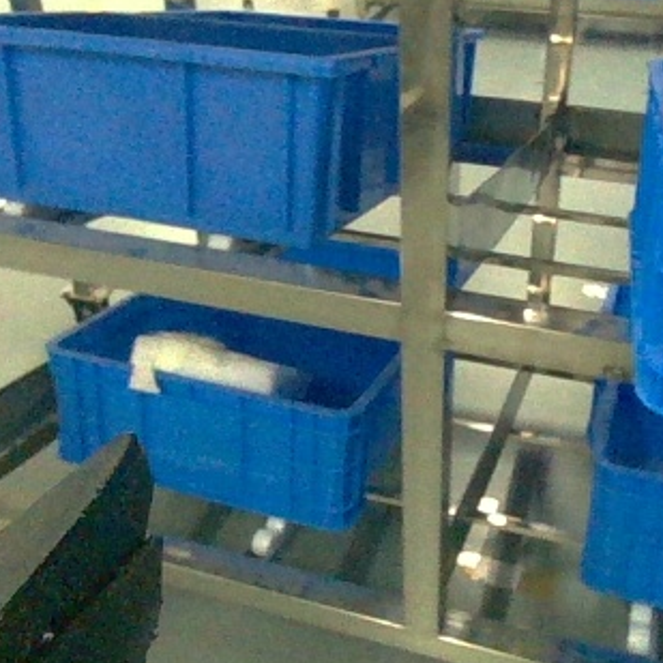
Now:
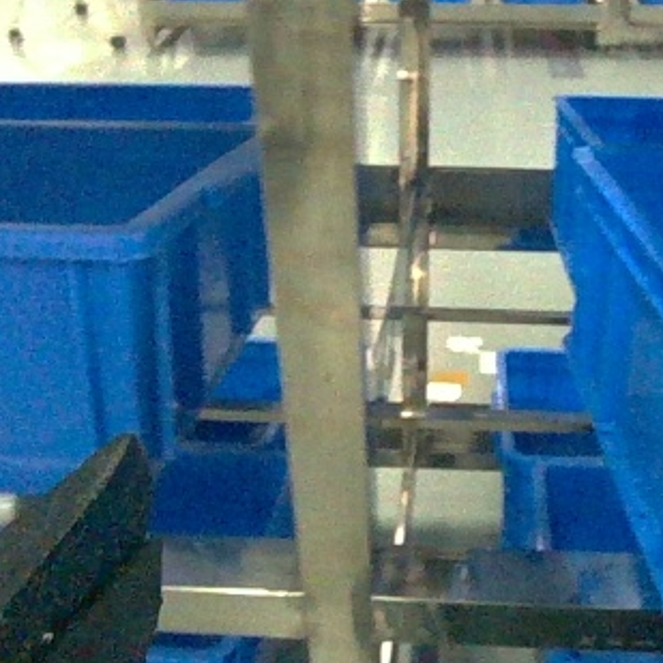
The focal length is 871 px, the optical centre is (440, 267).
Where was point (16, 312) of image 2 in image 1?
[249, 107]
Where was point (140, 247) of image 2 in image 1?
[328, 70]
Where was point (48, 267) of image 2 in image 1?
[271, 77]
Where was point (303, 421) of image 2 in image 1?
[410, 169]
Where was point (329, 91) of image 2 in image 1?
out of view
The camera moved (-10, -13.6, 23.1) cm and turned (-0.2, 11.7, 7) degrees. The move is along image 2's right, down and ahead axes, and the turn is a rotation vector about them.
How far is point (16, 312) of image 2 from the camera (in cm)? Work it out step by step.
In image 1: (249, 107)
Lens distortion: small
With the camera's turn undone = (249, 107) rotated by (0.2, -11.7, -7) degrees = (31, 130)
Shift in y = 130 - 312 = -182 px
Pixels from centre = 130 - 267 = -137 px
Depth = (focal length * move down - pixels from centre * move ahead) / shift = (871 * (-13.6) - (-137) * 23.1) / (-182) = (-11845.6 - (-3164.7)) / (-182) = -8680.9 / (-182) = 47.7 cm
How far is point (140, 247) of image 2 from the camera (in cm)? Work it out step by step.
In image 1: (328, 70)
Lens distortion: small
With the camera's turn undone = (328, 70) rotated by (0.2, -11.7, -7) degrees = (115, 84)
Shift in y = 84 - 247 = -163 px
Pixels from centre = 84 - 267 = -183 px
Depth = (focal length * move down - pixels from centre * move ahead) / shift = (871 * (-13.6) - (-183) * 23.1) / (-163) = (-11845.6 - (-4227.3)) / (-163) = -7618.3 / (-163) = 46.7 cm
